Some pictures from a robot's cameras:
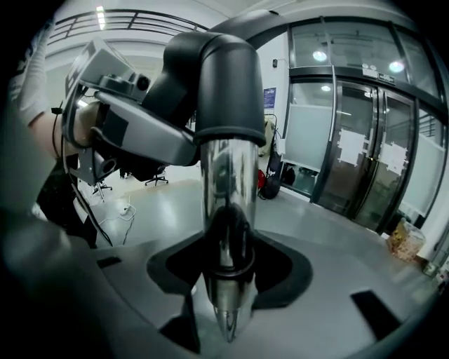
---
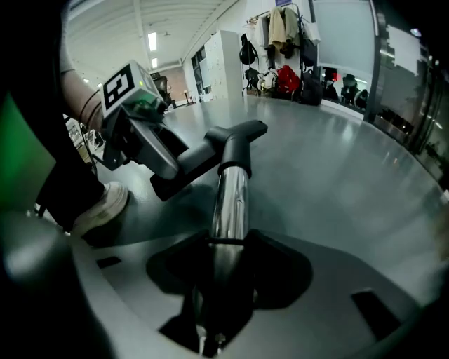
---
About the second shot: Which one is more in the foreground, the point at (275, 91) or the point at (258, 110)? the point at (258, 110)
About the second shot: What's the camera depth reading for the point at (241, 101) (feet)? 3.8 ft
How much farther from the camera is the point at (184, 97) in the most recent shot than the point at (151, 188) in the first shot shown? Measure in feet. 9.7 ft
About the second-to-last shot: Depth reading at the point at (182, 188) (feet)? 6.8 ft
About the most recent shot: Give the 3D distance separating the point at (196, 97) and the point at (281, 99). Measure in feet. 17.4 ft
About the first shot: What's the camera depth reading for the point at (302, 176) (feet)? 6.6 ft
